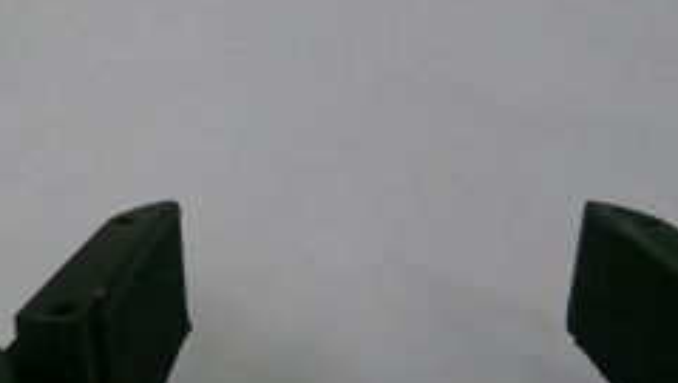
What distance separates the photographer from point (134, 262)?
75 mm

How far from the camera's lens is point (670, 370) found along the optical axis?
0.07m

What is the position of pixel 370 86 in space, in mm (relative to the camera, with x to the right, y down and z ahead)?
(10, -33, 199)

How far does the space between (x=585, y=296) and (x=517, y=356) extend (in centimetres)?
4.1

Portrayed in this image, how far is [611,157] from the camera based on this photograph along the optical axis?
7.26 inches

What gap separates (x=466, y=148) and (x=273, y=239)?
0.07 metres

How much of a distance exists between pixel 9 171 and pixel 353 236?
9.1 centimetres

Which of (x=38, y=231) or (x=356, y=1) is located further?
(x=356, y=1)

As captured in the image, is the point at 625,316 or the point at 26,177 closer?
the point at 625,316

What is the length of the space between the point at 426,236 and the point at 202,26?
11.5cm

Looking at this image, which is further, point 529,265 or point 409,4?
point 409,4

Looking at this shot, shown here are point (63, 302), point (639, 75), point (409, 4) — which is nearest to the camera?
point (63, 302)

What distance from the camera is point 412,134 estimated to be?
0.602ft

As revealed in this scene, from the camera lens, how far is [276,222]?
154mm

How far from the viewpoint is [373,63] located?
0.684ft

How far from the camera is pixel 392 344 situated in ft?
0.43

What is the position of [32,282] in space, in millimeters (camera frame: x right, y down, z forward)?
(-68, 20, 135)

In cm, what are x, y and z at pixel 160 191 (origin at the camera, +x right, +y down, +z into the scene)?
(-4.6, 0.0, 15.8)

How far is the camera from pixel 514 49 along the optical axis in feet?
0.73

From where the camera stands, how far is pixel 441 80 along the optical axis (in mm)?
204

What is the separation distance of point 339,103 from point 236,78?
3.4 cm

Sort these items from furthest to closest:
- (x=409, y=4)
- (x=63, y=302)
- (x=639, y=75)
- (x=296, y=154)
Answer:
(x=409, y=4) > (x=639, y=75) > (x=296, y=154) > (x=63, y=302)

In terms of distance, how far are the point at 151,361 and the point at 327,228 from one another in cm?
8.1
